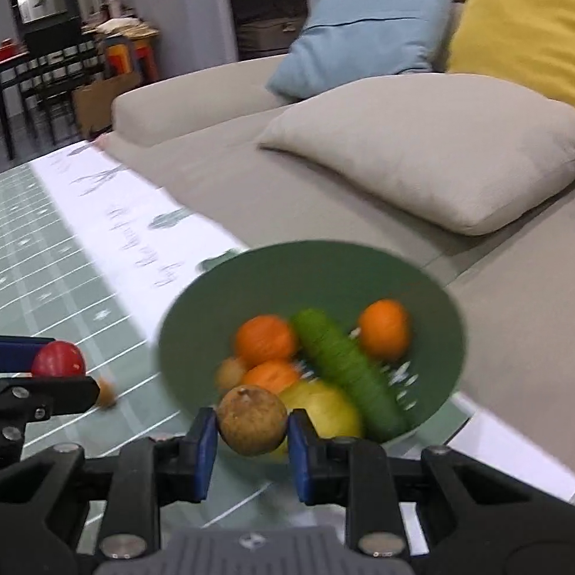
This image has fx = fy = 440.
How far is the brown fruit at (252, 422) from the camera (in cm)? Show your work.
Physical size ~ 2.4 cm
Edges: (246, 384), (258, 456)
Size in pixels = sqrt((258 - 246)**2 + (456 - 384)**2) = 73 px
Depth = focal length * physical size / size in pixels = 440 * 2.4 / 73 = 14.5 cm
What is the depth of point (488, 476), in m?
0.07
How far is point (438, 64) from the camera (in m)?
0.77
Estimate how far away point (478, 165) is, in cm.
41.2
